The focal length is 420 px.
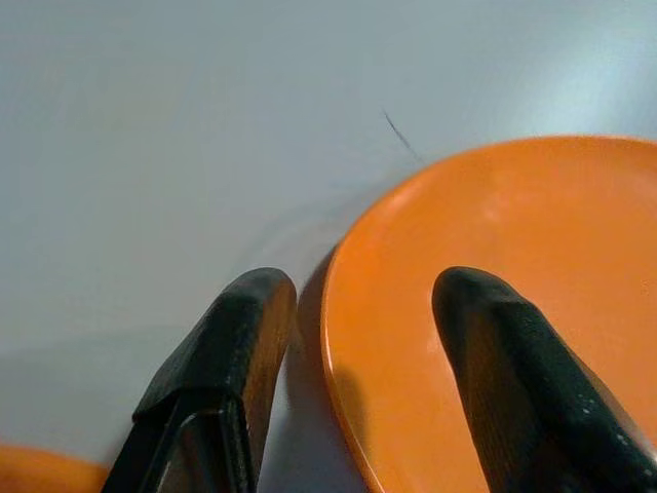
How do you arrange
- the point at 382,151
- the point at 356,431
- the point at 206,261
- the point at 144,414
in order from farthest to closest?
the point at 382,151 → the point at 206,261 → the point at 356,431 → the point at 144,414

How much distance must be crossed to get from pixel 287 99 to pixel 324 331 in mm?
121

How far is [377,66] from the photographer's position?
0.224 metres

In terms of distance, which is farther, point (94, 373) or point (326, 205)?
point (326, 205)

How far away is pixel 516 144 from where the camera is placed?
0.642ft

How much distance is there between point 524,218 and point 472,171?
31mm

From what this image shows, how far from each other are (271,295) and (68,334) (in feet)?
0.289

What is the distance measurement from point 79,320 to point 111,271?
0.019m

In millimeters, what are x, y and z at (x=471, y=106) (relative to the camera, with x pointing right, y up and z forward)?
(72, 73, 215)

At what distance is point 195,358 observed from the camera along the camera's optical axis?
0.066m

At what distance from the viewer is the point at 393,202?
175 millimetres

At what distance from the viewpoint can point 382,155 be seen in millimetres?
188

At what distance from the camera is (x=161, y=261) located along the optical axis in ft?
0.488

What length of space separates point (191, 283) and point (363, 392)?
7.0 centimetres

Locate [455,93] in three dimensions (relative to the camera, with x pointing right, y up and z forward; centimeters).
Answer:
(6.5, 8.1, 21.9)

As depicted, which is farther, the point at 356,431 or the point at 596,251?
the point at 596,251

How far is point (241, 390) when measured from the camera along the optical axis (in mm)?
62

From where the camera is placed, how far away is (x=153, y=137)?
17.8cm

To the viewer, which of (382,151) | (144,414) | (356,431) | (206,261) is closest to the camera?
(144,414)

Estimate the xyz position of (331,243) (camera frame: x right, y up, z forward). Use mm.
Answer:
(0, 1, 159)

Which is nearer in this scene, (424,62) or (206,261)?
(206,261)

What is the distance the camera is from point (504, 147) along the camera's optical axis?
195mm

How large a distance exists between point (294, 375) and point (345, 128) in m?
0.118
